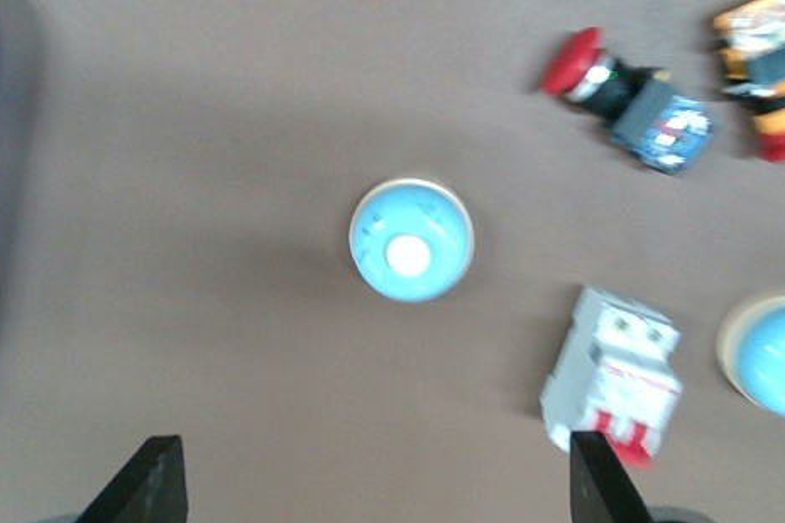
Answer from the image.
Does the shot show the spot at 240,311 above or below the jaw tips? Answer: Above.
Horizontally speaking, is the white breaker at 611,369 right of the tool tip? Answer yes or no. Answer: Yes.
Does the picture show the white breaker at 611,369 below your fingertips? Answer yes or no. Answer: No.
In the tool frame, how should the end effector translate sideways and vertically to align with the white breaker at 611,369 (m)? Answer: Right: 0.098 m, down: 0.029 m.
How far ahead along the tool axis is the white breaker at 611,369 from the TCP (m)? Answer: 0.126 m.
